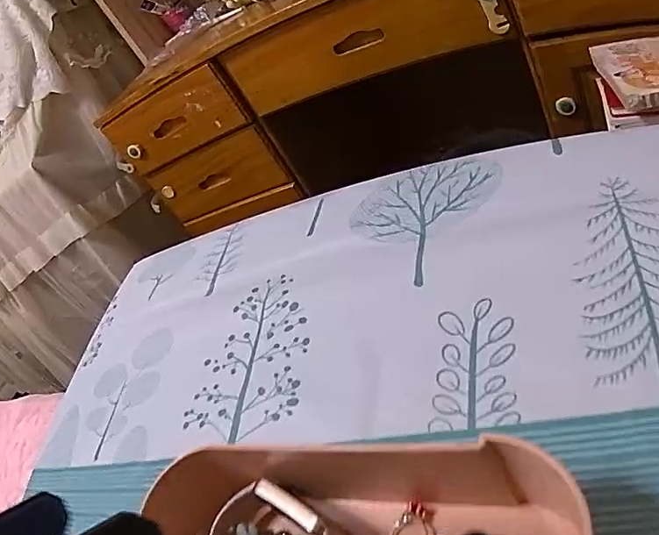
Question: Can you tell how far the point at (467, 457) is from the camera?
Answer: 5.8 inches.

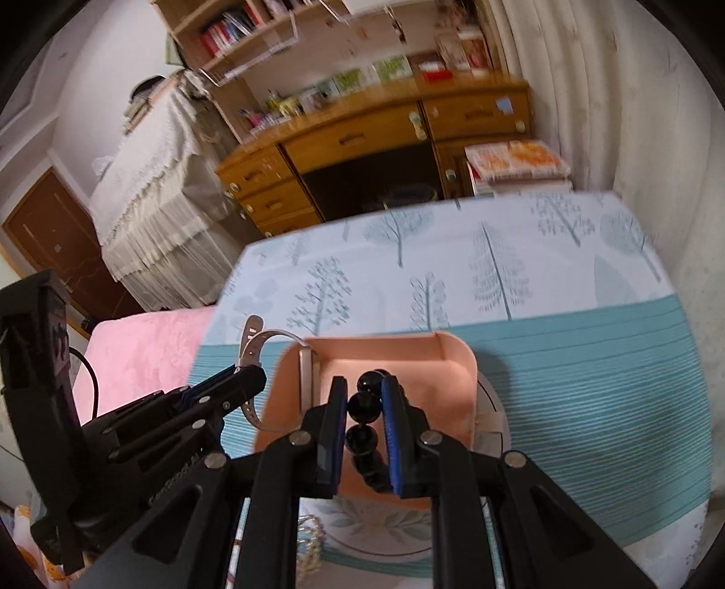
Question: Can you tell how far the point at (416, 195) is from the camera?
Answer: 44.0 inches.

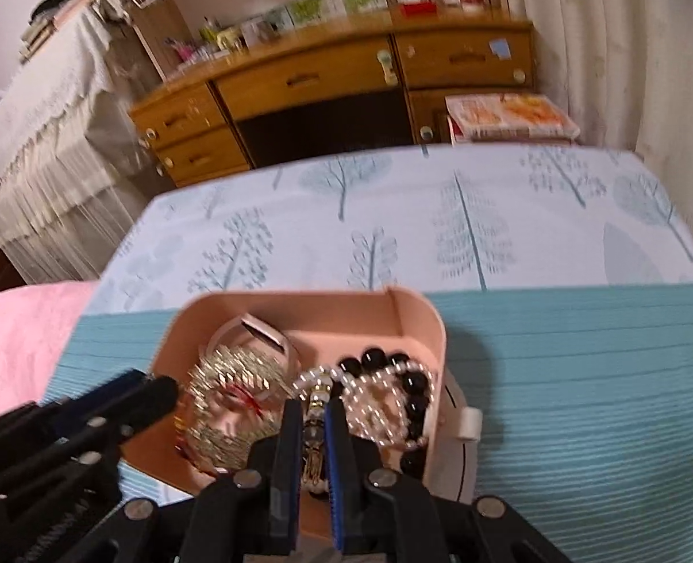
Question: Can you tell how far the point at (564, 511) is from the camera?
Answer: 5.0 inches.

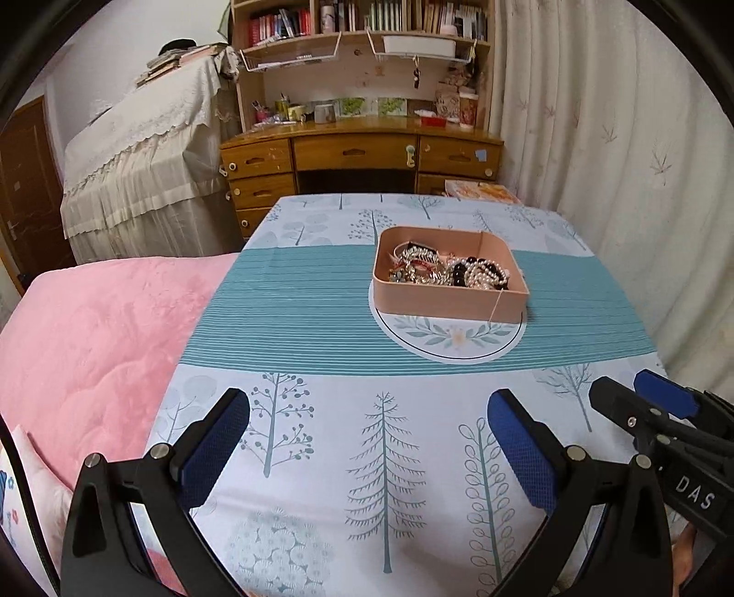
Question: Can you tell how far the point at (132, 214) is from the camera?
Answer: 40.8 inches.

